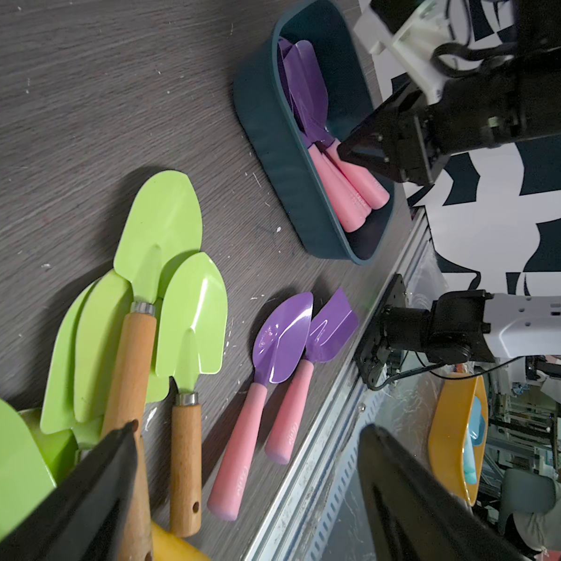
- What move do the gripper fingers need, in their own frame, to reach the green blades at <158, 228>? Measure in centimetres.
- I'd say 6.2 cm to the left, 0.8 cm up and 16.2 cm forward.
